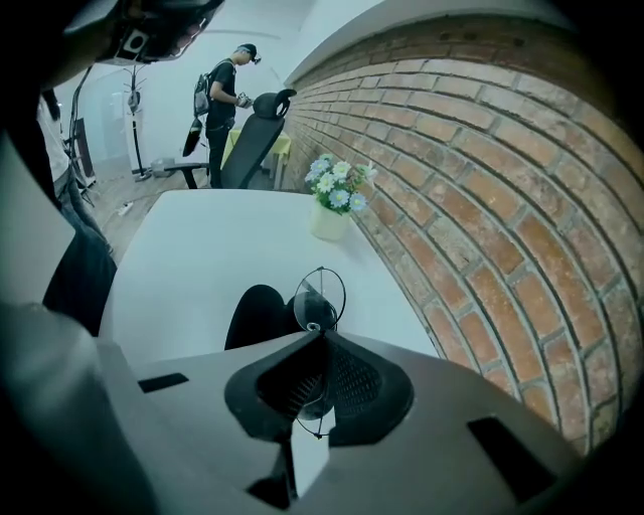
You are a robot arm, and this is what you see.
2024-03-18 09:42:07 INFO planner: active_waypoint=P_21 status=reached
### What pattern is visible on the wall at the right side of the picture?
Rows of bricks with mortar lines

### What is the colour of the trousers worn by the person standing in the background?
The trousers are black.

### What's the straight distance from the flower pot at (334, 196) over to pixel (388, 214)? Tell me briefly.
Estimated: 7.4 inches.

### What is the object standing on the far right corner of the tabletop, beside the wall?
A pot of flowers

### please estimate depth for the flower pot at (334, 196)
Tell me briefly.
Close to 10.7 inches.

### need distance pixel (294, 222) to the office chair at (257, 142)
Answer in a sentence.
It's about 21.6 inches.

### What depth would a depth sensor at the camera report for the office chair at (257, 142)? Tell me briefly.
Maybe 23.0 inches.

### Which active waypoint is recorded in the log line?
The active waypoint recorded is P_21.

